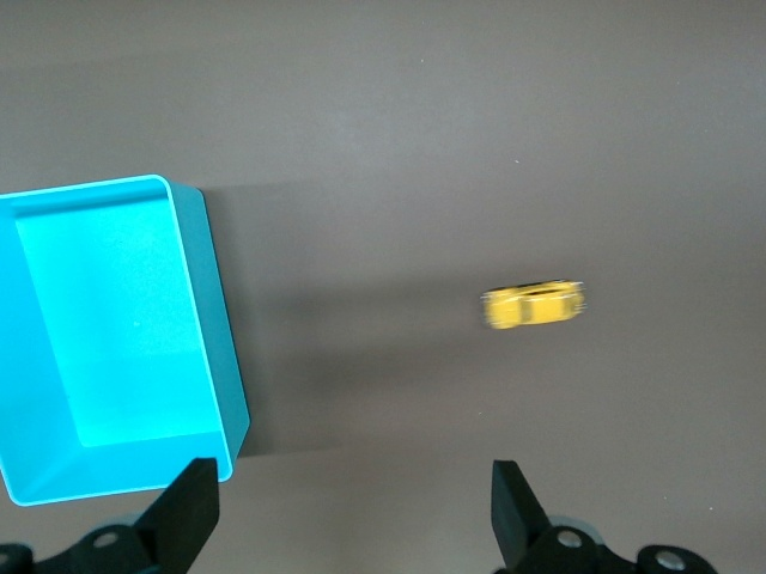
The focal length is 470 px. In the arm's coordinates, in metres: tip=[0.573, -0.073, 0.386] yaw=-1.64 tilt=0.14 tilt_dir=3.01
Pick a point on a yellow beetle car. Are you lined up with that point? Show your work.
Yellow beetle car: at (533, 304)
Spot straight below the gripper: (380, 269)
Gap right in the image ≈ 0.174 m
Gap up in the image ≈ -0.038 m
Image right, in the arm's axes = (cos(yaw), sin(yaw)) = (cos(-1.64), sin(-1.64)) = (-0.069, -0.998)
Image up, in the arm's axes = (-sin(yaw), cos(yaw)) = (0.998, -0.069)
Move = gap right · image right + gap up · image up = 0.174 · (-0.069, -0.998) + (-0.038) · (0.998, -0.069) = (-0.050, -0.171) m
New position = tip + move = (0.573, -0.073) + (-0.050, -0.171) = (0.523, -0.244) m
Length of the move = √((-0.050)² + (-0.171)²) = 0.178 m
Lined up (within 0.02 m)? 0.178 ≥ 0.02, so no
